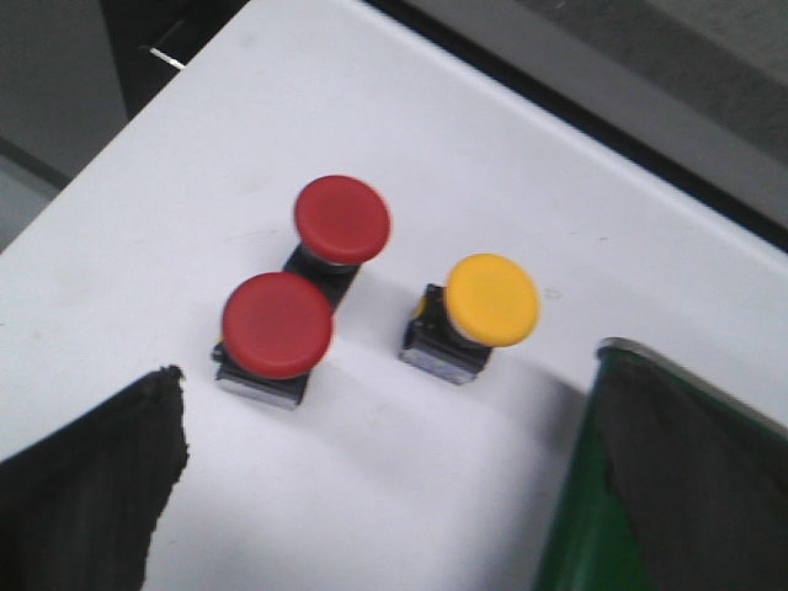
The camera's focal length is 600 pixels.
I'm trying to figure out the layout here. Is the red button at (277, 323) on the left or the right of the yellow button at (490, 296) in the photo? Left
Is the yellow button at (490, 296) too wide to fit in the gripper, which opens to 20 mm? Yes
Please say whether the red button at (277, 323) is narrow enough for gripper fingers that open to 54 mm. Yes
